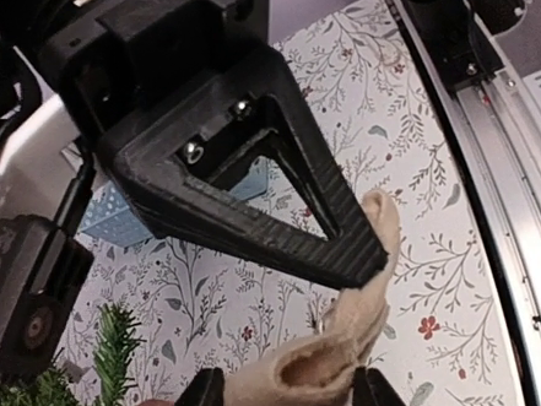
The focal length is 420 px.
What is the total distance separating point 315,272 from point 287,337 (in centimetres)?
29.0

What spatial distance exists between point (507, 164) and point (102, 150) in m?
0.34

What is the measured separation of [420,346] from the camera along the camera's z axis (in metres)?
0.31

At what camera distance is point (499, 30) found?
393 millimetres

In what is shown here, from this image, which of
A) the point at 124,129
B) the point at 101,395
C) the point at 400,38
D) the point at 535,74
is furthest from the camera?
the point at 400,38

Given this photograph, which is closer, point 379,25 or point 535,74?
point 535,74

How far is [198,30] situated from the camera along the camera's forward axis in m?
0.11

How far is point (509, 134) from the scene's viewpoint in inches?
13.55

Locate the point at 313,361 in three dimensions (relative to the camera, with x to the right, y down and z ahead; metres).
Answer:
(0.010, 0.038, 0.095)

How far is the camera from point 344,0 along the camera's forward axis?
0.63 metres

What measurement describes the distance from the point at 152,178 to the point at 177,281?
16.53 inches

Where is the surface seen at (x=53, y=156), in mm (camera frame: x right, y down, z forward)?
(-69, -14, 120)

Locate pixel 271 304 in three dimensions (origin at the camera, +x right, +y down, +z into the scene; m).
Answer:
(0.001, 0.103, 0.415)

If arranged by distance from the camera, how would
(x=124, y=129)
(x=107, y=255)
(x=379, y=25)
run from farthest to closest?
(x=107, y=255) → (x=379, y=25) → (x=124, y=129)

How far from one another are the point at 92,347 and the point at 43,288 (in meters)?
0.51

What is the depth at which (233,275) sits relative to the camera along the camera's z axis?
1.516ft

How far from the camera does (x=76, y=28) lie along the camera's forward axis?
96 millimetres

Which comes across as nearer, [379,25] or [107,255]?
[379,25]

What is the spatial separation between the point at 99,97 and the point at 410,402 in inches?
12.20

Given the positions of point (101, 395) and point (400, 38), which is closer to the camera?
point (101, 395)

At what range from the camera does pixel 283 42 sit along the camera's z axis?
2.034 feet

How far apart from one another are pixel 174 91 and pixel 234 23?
0.03 m

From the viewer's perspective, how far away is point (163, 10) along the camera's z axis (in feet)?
0.33
